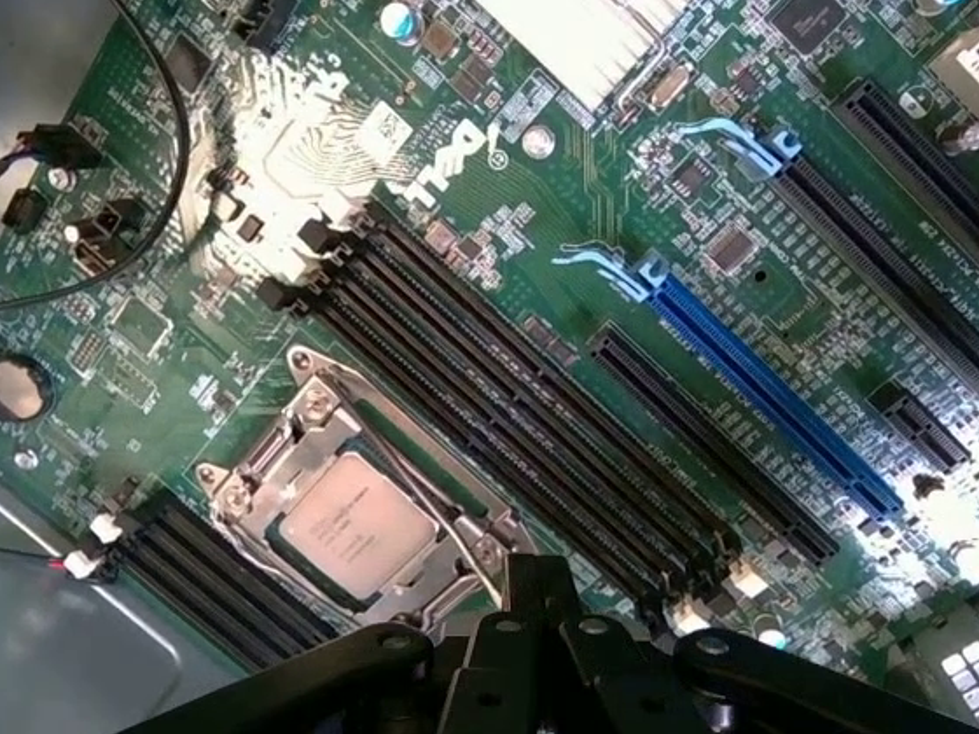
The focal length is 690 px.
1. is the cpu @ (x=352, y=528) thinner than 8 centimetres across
Yes
